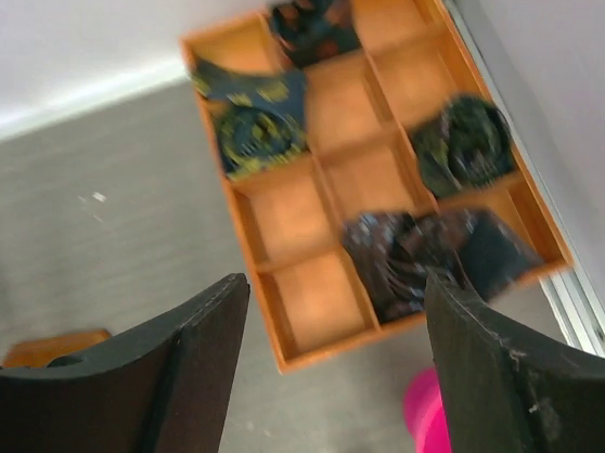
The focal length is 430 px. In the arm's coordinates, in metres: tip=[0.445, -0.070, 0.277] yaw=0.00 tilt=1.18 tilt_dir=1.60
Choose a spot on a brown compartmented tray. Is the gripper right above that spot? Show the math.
Brown compartmented tray: pixel (372, 92)
Where the gripper would land: (357, 332)
Offset right in the picture ≈ 0.018 m
Offset up in the picture ≈ 0.247 m
Picture right, in the arm's axes = (cos(yaw), sin(yaw)) = (cos(0.00), sin(0.00)) = (1.000, 0.000)
Picture up, in the arm's axes = (-sin(yaw), cos(yaw)) = (0.000, 1.000)
Move = offset right · picture right + offset up · picture up = 0.018 · (1.000, 0.000) + 0.247 · (0.000, 1.000) = (0.018, 0.247) m
Goal = tip + move = (0.445, -0.070) + (0.018, 0.247) = (0.463, 0.177) m
Distance to move = √(0.018² + 0.247²) = 0.248 m
Lined up (within 0.02 m)? 0.248 ≥ 0.02, so no
